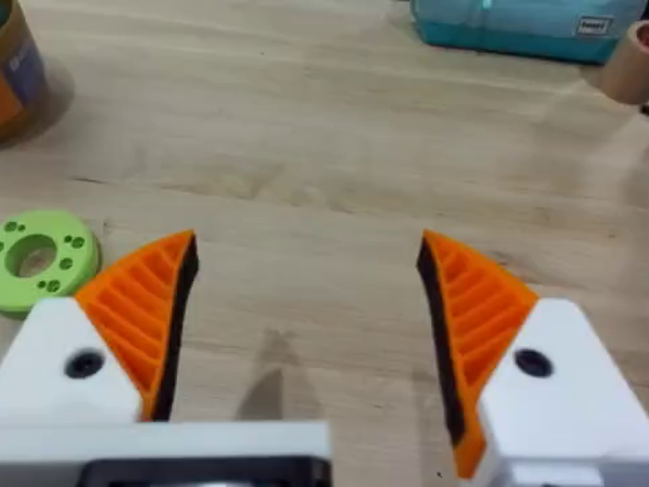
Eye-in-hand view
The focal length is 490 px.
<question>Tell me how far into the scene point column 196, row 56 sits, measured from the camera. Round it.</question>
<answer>From the lens, point column 196, row 56 is about 16 in away.</answer>
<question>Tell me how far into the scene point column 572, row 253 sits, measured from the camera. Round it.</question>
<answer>From the lens, point column 572, row 253 is about 13 in away.</answer>
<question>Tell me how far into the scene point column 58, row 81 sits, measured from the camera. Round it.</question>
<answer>From the lens, point column 58, row 81 is about 15 in away.</answer>
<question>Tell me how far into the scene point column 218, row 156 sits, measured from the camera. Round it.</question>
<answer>From the lens, point column 218, row 156 is about 14 in away.</answer>
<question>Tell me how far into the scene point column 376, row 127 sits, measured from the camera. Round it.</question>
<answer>From the lens, point column 376, row 127 is about 15 in away.</answer>
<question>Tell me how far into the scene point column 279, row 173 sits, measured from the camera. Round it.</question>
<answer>From the lens, point column 279, row 173 is about 13 in away.</answer>
